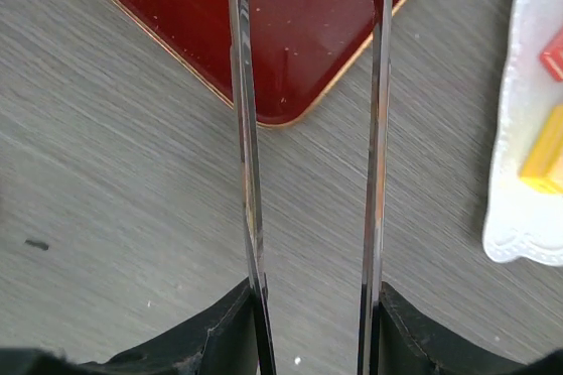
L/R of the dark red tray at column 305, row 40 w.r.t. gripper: left
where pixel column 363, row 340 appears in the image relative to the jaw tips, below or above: below
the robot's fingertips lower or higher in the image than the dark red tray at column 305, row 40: lower
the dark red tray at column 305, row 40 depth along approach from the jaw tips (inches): 7.4
